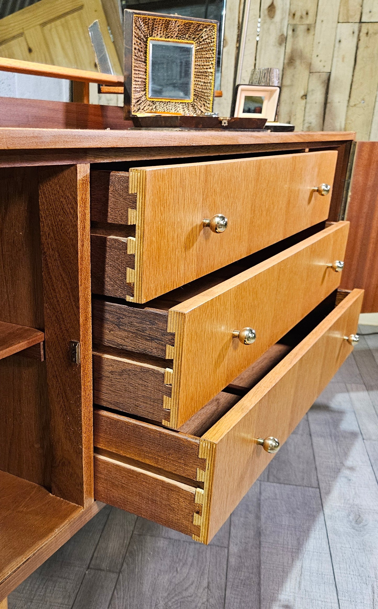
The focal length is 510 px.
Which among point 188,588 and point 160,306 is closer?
point 160,306

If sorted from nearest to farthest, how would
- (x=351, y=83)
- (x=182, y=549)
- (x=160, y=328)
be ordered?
1. (x=160, y=328)
2. (x=182, y=549)
3. (x=351, y=83)

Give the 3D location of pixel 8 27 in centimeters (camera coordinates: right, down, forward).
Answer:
(-31, -47, 88)

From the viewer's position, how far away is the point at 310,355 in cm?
92

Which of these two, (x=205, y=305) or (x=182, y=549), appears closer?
(x=205, y=305)

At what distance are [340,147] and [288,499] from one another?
2.73 feet

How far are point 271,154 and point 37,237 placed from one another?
62cm

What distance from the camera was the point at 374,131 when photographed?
6.59ft

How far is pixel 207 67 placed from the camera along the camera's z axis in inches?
36.1

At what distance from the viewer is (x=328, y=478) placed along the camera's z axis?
43.7 inches

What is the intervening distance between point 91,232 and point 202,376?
22 cm

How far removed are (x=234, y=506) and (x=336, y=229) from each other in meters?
0.68

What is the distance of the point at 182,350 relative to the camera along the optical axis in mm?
567

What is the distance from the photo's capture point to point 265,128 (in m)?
0.91

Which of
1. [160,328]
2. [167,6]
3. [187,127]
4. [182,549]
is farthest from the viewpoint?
[167,6]

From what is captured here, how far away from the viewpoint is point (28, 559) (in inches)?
22.0

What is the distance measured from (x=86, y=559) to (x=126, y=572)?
7 centimetres

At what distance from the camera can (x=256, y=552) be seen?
0.89 meters

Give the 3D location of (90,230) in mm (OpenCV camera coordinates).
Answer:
(-111, -84, 580)

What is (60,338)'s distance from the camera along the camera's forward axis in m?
0.58

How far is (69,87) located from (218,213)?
2.25ft

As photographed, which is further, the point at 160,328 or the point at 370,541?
the point at 370,541

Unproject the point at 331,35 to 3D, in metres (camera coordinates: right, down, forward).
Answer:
(0.55, -1.03, 1.97)
